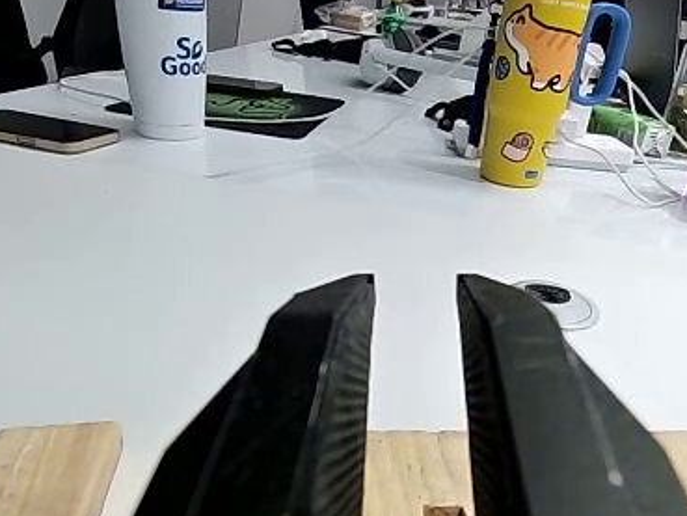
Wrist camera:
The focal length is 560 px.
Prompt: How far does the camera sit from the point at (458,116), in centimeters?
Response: 80.1 cm or so.

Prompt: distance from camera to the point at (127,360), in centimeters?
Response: Close to 26.9 cm.

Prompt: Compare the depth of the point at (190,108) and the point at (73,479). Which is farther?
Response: The point at (190,108), it's more distant.

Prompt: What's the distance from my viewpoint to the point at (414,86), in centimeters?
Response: Its depth is about 109.0 cm.

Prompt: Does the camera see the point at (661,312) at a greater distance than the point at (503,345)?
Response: yes

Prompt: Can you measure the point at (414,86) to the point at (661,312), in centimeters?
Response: About 83.7 cm apart.

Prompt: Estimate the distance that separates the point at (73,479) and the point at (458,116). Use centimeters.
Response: 71.9 cm or so.

